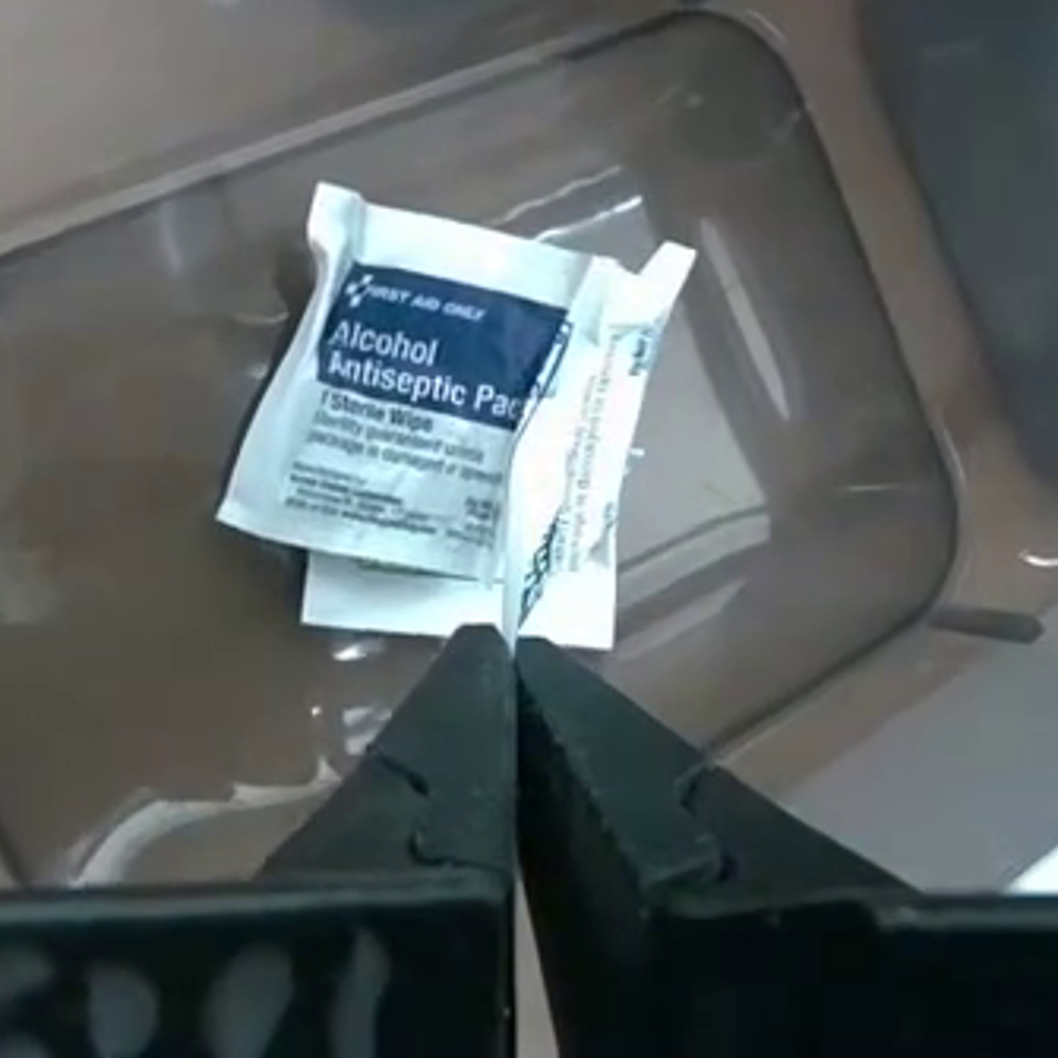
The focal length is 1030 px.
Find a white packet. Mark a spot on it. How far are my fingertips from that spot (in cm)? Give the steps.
Where the fingertips would meet: pixel (520, 679), depth ≈ 11.0 cm
White packet: pixel (377, 446), depth ≈ 14.3 cm
Ahead = object depth − fingertip depth = 14.3 − 11.0 = 3.3 cm
Right of the fingertips ≈ -1.7 cm
Down from the fingertips ≈ -2.6 cm
Total distance = √(ahead² + right² + down²) = √(3.3² + (-1.7)² + (-2.6)²) = 4.5 cm
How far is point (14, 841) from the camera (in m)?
0.144
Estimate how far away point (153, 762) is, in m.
0.151
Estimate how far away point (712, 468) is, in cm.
18.0
